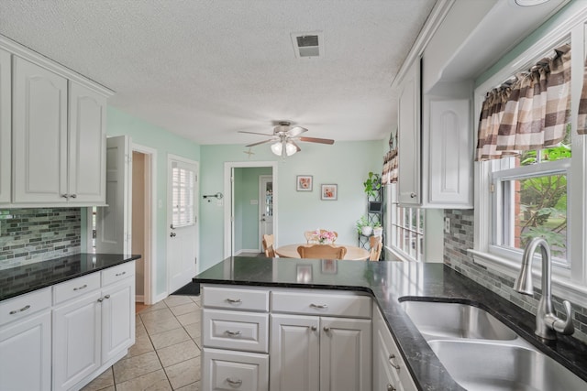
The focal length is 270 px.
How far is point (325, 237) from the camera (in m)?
3.436
